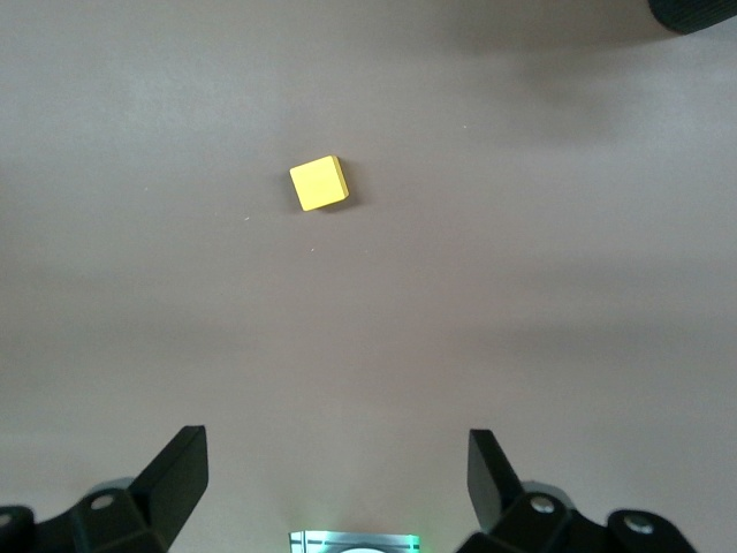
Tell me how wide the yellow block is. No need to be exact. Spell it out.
fifty-four millimetres

